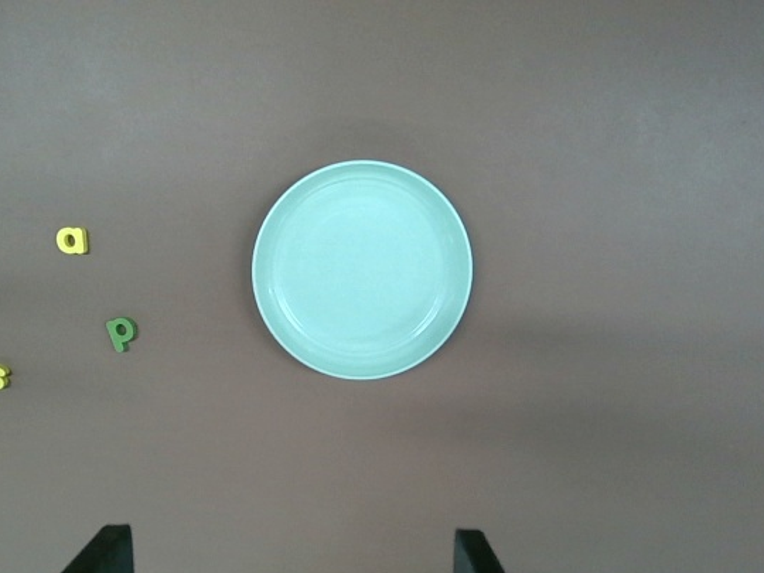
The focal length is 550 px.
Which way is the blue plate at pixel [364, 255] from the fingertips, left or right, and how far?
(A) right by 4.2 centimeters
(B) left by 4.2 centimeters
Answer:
(A) right by 4.2 centimeters
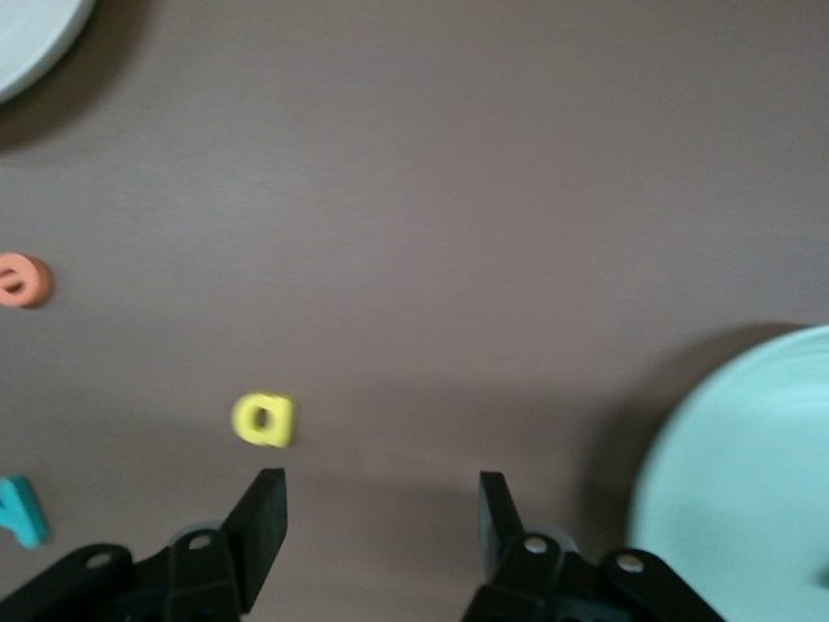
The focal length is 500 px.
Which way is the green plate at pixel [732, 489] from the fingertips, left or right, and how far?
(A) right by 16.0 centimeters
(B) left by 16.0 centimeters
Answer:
(A) right by 16.0 centimeters
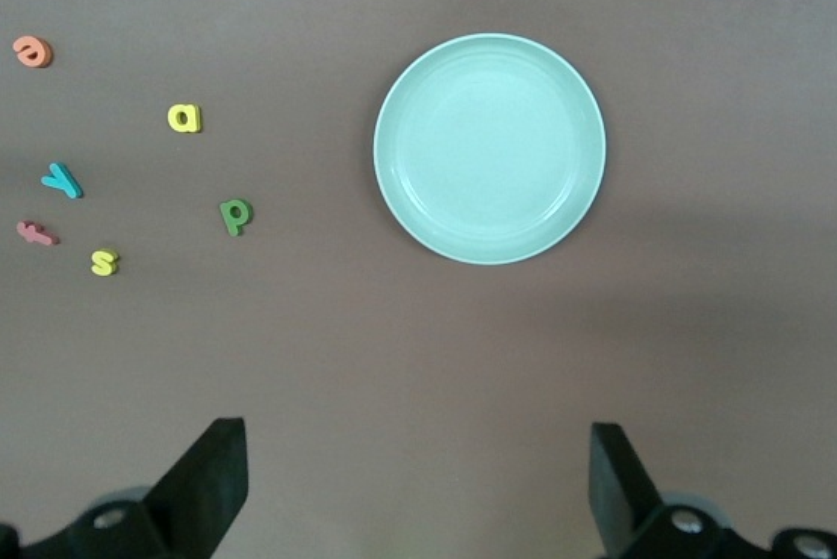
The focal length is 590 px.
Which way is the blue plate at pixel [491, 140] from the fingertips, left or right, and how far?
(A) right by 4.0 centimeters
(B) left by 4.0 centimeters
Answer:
(A) right by 4.0 centimeters
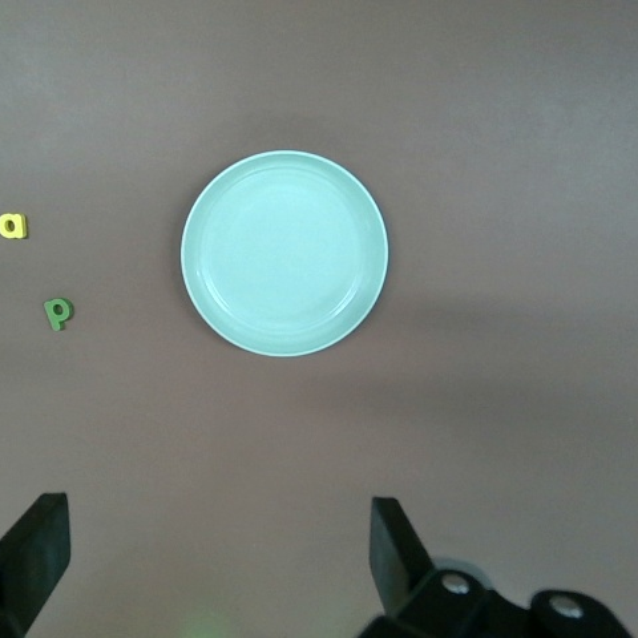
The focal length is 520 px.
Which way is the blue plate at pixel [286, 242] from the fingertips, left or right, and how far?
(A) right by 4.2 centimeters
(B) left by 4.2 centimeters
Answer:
(A) right by 4.2 centimeters
